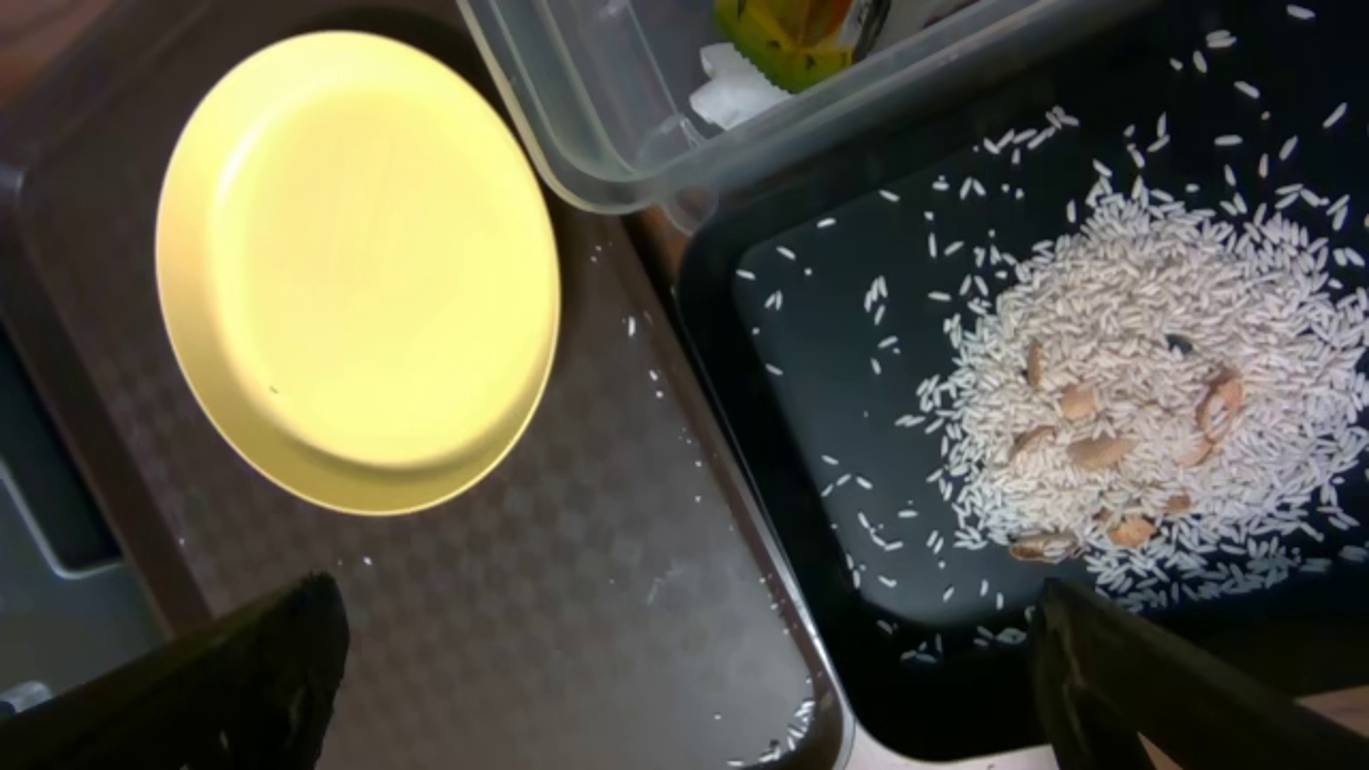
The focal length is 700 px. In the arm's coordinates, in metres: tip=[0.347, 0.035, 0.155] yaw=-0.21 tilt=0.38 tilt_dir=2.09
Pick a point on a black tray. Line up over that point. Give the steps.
Black tray: pixel (948, 709)
Spot straight below the gripper: (797, 415)
Error right in the picture ~ 0.058 m
Error up in the picture ~ -0.103 m
Picture right, in the arm's axes = (cos(yaw), sin(yaw)) = (cos(-0.21), sin(-0.21)) = (0.978, -0.208)
Picture up, in the arm's axes = (-sin(yaw), cos(yaw)) = (0.208, 0.978)
Move = error right * picture right + error up * picture up = 0.058 * (0.978, -0.208) + (-0.103) * (0.208, 0.978) = (0.035, -0.113) m
New position = tip + move = (0.347, 0.035) + (0.035, -0.113) = (0.382, -0.078) m
Length of the move = sqrt(0.035**2 + (-0.113)**2) = 0.118 m
Lined up before moving (within 0.02 m)? 0.118 >= 0.02, so no
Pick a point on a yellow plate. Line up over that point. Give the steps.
Yellow plate: pixel (358, 287)
Spot straight below the gripper: (797, 415)
Error right in the picture ~ -0.181 m
Error up in the picture ~ 0.044 m
Picture right, in the arm's axes = (cos(yaw), sin(yaw)) = (cos(-0.21), sin(-0.21)) = (0.978, -0.208)
Picture up, in the arm's axes = (-sin(yaw), cos(yaw)) = (0.208, 0.978)
Move = error right * picture right + error up * picture up = -0.181 * (0.978, -0.208) + 0.044 * (0.208, 0.978) = (-0.168, 0.081) m
New position = tip + move = (0.347, 0.035) + (-0.168, 0.081) = (0.179, 0.116) m
Length of the move = sqrt((-0.168)**2 + 0.081**2) = 0.187 m
Lined up before moving (within 0.02 m)? 0.187 >= 0.02, so no
